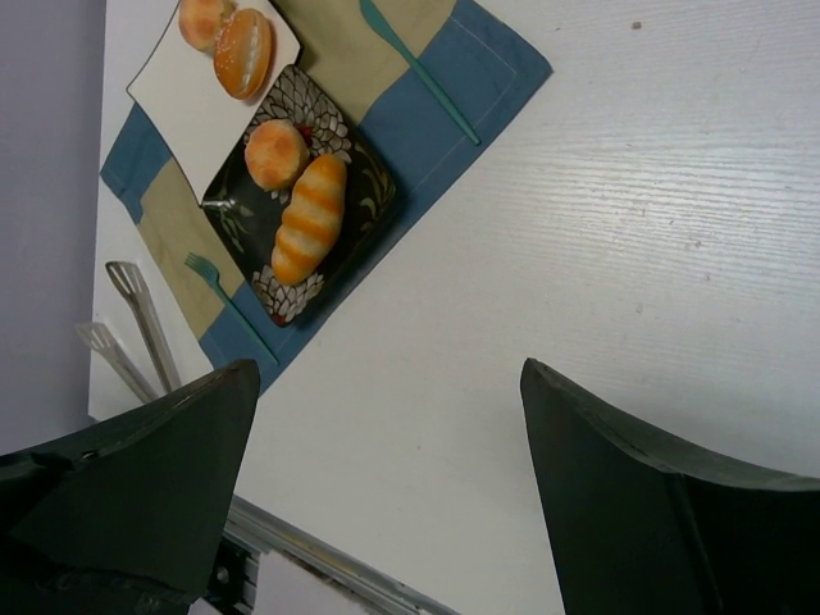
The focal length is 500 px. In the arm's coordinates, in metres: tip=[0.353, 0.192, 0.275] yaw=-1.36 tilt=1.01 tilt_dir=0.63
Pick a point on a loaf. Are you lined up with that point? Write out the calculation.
Loaf: pixel (311, 218)
Spot straight below the gripper: (592, 338)
Offset right in the picture ≈ -0.231 m
Offset up in the picture ≈ 0.102 m
Picture right, in the arm's axes = (cos(yaw), sin(yaw)) = (cos(-1.36), sin(-1.36)) = (0.209, -0.978)
Picture up, in the arm's axes = (-sin(yaw), cos(yaw)) = (0.978, 0.209)
Move = offset right · picture right + offset up · picture up = -0.231 · (0.209, -0.978) + 0.102 · (0.978, 0.209) = (0.051, 0.247) m
Goal = tip + move = (0.353, 0.192) + (0.051, 0.247) = (0.404, 0.439) m
Distance to move = √(0.051² + 0.247²) = 0.252 m
Lined up (within 0.02 m)? 0.252 ≥ 0.02, so no
